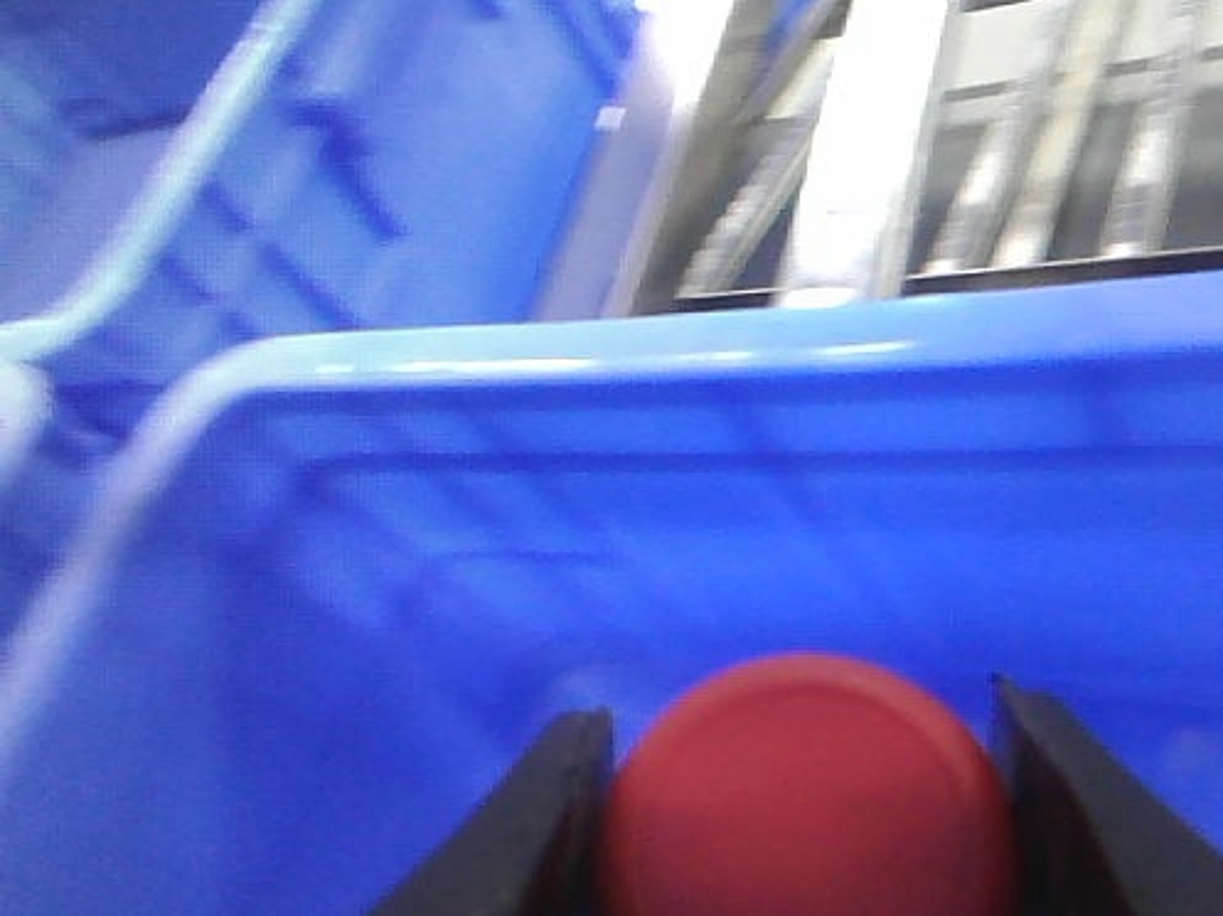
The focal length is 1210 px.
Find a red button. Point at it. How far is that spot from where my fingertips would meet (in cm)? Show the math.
Where the fingertips would meet: at (810, 794), depth ≈ 11.7 cm
Red button: at (813, 865), depth ≈ 10.3 cm
Ahead = object depth − fingertip depth = 10.3 − 11.7 = -1.4 cm
Right of the fingertips ≈ 0.0 cm
Down from the fingertips ≈ 0.2 cm
Distance = √(ahead² + right² + down²) = √((-1.4)² + 0.0² + 0.2²) = 1.4 cm
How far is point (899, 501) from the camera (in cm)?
25.0
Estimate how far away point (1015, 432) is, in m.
0.22
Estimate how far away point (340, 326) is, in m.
0.40
